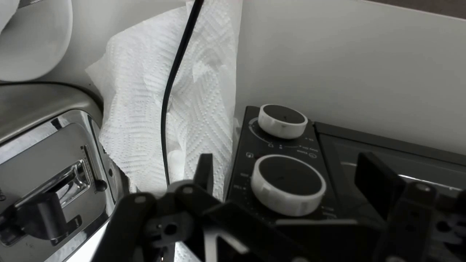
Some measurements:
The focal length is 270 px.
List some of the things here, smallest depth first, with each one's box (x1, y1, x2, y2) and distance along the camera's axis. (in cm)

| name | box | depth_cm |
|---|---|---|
| black toaster oven | [225, 106, 466, 229] | 17.0 |
| silver toaster | [0, 84, 125, 262] | 25.1 |
| white paper towel | [86, 0, 242, 199] | 28.1 |
| white bowl | [0, 0, 73, 82] | 29.1 |

